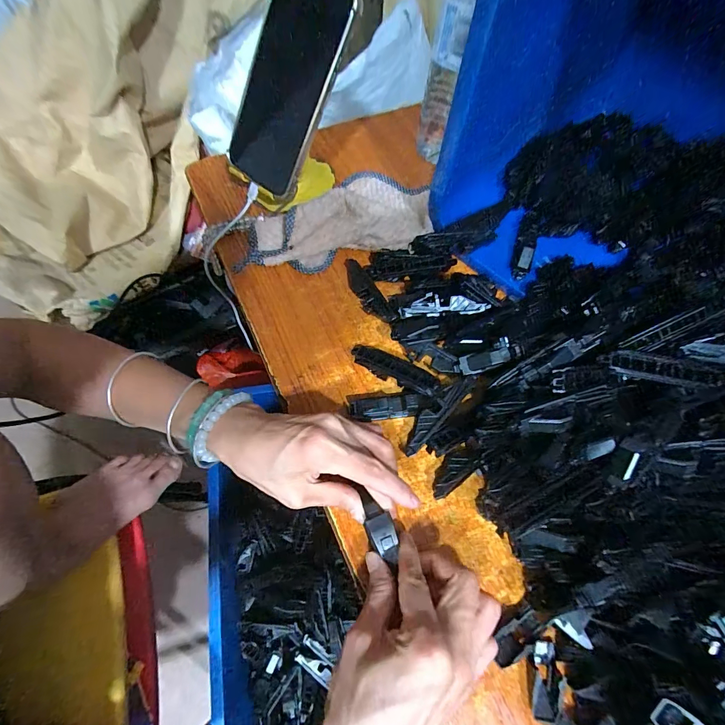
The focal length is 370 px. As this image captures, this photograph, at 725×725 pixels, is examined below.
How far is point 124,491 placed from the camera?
44.5cm

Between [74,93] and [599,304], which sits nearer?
[599,304]

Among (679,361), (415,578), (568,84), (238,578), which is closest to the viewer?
(415,578)

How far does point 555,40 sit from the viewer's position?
0.316 metres

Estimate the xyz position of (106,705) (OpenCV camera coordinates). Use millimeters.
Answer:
(-261, 350, 375)

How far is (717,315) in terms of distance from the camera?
0.946 ft

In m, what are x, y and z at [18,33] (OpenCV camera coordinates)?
(-0.567, -0.541, 0.606)

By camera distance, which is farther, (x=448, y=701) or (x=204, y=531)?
(x=204, y=531)

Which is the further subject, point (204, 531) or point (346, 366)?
point (204, 531)

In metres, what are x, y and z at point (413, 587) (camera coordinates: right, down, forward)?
(0.031, 0.133, 0.219)

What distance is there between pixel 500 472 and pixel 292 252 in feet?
0.873

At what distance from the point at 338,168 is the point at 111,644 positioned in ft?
1.996

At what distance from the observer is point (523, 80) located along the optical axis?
12.83 inches

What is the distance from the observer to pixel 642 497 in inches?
9.41

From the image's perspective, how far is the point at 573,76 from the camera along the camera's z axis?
0.358 metres

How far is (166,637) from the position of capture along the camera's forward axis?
28.16 inches

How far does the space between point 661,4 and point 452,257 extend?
0.291 meters

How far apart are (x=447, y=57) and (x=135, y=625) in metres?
0.756

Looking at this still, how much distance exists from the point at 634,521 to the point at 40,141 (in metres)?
1.004

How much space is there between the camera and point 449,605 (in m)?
0.214

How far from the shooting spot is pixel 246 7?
63.7 cm

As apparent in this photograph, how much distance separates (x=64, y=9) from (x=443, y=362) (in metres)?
0.810

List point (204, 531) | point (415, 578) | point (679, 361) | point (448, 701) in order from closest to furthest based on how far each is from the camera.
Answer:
point (448, 701)
point (415, 578)
point (679, 361)
point (204, 531)
